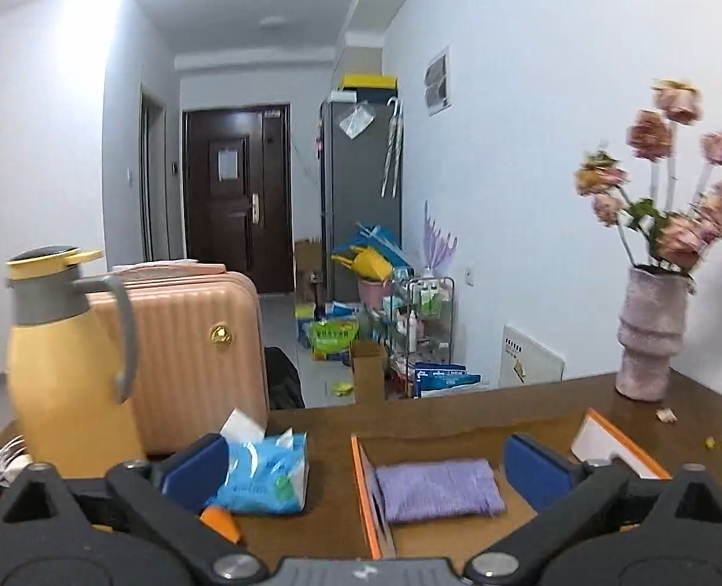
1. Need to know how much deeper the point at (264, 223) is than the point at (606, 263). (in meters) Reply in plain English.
How much farther the point at (264, 223) is than the point at (606, 263) from the camera: 3.62 m.
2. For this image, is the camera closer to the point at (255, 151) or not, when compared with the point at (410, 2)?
Nope.
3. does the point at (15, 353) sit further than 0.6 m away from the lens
Nope.
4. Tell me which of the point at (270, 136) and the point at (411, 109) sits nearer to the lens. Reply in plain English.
In this photo, of the point at (270, 136) and the point at (411, 109), the one closer to the camera is the point at (411, 109).
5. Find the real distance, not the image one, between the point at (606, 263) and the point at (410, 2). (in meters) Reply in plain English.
Between the point at (606, 263) and the point at (410, 2), the distance is 2.47 m.
